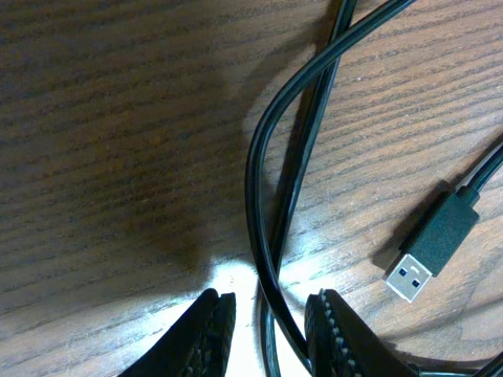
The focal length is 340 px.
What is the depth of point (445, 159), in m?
0.120
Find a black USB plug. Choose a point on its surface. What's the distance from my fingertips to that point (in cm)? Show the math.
Where the fingertips would meet: at (267, 309), depth ≈ 9.5 cm
Black USB plug: at (432, 242), depth ≈ 12.2 cm
Forward = object depth - fingertip depth = 12.2 - 9.5 = 2.7 cm
Right of the fingertips ≈ 5.9 cm
Down from the fingertips ≈ -1.5 cm
Distance = √(forward² + right² + down²) = √(2.7² + 5.9² + (-1.5)²) = 6.7 cm
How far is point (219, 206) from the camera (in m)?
0.099
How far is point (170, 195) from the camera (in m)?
0.094
